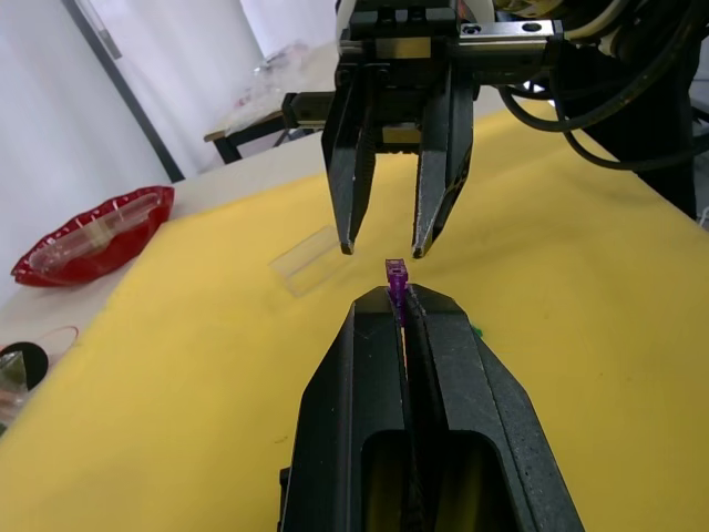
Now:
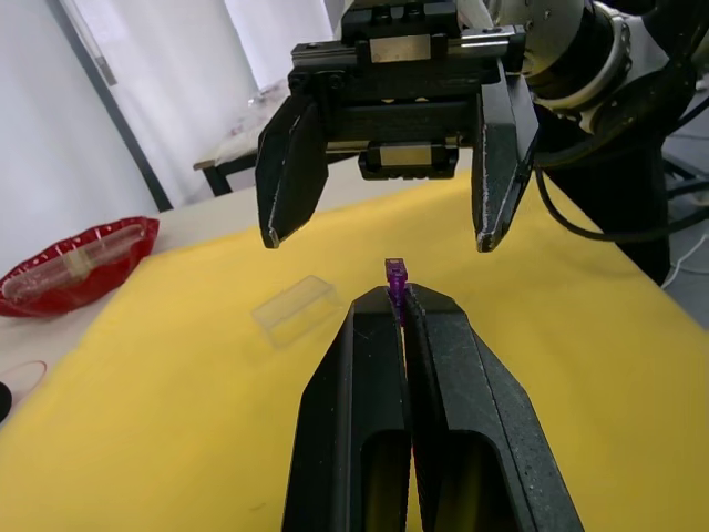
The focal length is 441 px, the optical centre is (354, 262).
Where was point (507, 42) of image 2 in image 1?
moved
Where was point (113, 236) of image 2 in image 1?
[130, 206]
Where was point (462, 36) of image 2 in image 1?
moved
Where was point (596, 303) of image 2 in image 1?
[616, 231]
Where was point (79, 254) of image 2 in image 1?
[99, 225]
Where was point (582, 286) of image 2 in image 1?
[601, 217]
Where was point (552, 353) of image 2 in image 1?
[571, 281]
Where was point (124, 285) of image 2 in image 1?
[145, 250]
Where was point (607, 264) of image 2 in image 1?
[627, 194]
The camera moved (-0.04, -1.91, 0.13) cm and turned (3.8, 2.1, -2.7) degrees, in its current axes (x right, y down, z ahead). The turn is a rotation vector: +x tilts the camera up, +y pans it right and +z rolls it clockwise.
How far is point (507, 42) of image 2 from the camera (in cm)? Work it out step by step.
In image 1: it moved, so can't triangulate
Depth ~ 14.5 cm
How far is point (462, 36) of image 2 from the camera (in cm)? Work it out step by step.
In image 1: it moved, so can't triangulate
Depth ~ 14.9 cm
